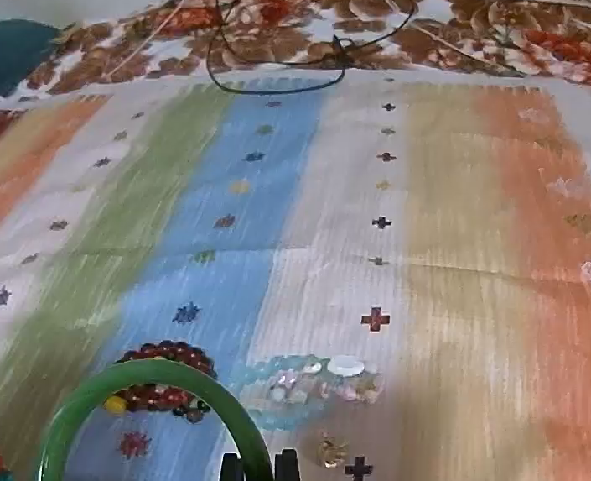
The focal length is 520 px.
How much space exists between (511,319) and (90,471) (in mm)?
306

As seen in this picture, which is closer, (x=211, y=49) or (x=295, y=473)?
(x=295, y=473)

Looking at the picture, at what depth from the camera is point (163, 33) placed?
0.929 metres

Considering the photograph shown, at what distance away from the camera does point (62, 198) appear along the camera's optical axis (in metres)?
0.547

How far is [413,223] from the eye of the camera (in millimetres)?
439

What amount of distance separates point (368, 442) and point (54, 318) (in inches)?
10.79

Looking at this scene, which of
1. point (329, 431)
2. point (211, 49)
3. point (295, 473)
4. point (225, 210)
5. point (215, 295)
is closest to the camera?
point (295, 473)

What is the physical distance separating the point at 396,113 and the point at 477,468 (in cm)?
45.2

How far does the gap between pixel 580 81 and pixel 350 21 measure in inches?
15.55

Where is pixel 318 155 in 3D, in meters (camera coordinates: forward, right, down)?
(0.548, 0.025, -0.091)

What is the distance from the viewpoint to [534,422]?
0.921 ft

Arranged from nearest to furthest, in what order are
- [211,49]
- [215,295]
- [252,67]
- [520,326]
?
[520,326]
[215,295]
[252,67]
[211,49]

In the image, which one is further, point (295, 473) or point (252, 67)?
point (252, 67)

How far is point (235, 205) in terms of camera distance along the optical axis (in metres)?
0.491

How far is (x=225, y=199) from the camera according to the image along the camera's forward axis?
501 millimetres

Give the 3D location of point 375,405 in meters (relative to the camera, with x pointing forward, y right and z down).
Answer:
(0.303, 0.050, 0.100)

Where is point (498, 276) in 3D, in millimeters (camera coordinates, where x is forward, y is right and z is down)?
(380, 157, 23)

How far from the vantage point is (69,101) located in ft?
2.597

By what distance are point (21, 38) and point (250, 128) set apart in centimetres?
66.7

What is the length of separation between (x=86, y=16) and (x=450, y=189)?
954 mm

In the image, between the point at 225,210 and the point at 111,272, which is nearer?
the point at 111,272

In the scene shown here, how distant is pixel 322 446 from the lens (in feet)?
0.934

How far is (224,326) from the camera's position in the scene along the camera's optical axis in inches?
14.59
